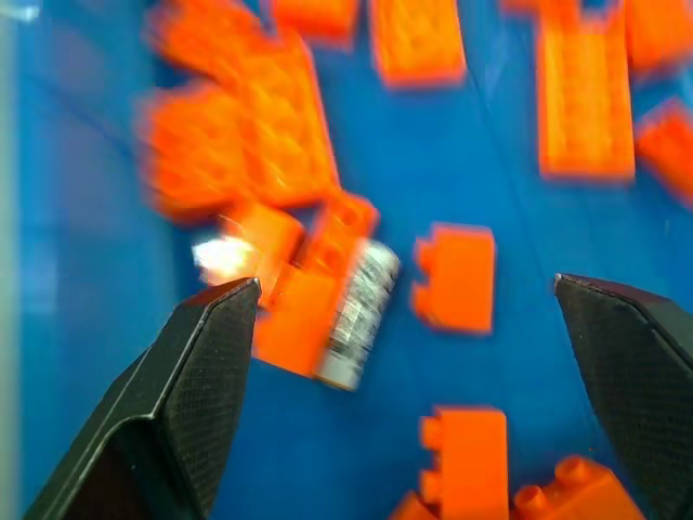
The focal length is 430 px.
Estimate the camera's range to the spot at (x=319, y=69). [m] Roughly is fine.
That's 0.17 m.
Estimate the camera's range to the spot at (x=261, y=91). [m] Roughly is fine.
That's 0.15 m.
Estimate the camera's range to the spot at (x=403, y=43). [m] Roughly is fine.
That's 0.16 m.
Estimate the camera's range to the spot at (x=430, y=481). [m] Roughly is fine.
That's 0.12 m.
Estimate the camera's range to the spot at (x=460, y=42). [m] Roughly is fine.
That's 0.16 m.
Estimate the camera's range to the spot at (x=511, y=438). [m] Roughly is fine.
That's 0.13 m.
